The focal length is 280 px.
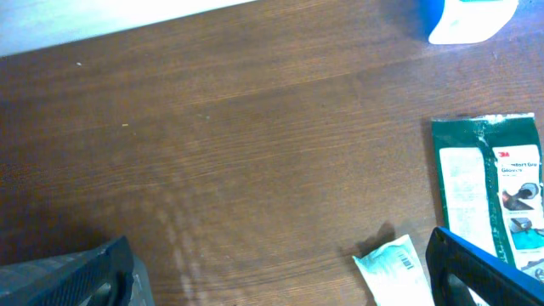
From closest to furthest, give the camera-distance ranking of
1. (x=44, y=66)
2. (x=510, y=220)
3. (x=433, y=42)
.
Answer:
1. (x=510, y=220)
2. (x=433, y=42)
3. (x=44, y=66)

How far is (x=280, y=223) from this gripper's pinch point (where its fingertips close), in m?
0.297

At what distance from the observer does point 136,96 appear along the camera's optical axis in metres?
0.421

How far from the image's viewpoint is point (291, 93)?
409mm

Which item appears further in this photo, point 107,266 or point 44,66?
point 44,66

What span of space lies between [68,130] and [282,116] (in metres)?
0.329

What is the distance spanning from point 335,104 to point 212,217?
9.48 inches

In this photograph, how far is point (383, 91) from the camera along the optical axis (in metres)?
0.402

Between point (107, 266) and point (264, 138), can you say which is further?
point (264, 138)

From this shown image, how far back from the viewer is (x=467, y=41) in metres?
0.397

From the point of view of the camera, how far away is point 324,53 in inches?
16.30

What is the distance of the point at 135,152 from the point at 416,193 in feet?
1.339

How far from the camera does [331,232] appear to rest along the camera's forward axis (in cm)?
38.1

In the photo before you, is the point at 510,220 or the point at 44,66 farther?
the point at 44,66

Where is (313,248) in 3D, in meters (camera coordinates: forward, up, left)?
(0.379, -0.131, -0.056)

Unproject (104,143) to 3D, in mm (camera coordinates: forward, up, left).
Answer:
(413, 16, 253)

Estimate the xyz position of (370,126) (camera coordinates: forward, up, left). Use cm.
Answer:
(39.6, 3.9, -14.0)

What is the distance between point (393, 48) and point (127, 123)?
1.360ft

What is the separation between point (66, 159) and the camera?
1.356 ft

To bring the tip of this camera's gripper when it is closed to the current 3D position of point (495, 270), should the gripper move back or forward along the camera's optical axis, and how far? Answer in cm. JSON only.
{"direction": "back", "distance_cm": 3.2}

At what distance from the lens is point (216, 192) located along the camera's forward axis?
395mm

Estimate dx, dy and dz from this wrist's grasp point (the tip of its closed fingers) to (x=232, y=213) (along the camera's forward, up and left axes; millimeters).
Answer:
(295, -51, 56)

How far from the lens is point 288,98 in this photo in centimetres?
40.8

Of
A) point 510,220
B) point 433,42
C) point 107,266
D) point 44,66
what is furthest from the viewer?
point 44,66

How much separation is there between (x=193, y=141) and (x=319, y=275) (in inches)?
10.22

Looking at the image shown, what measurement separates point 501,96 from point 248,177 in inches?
15.05

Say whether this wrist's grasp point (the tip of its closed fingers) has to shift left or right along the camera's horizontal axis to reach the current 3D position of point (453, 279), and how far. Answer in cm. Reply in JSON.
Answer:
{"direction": "right", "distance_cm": 5.2}
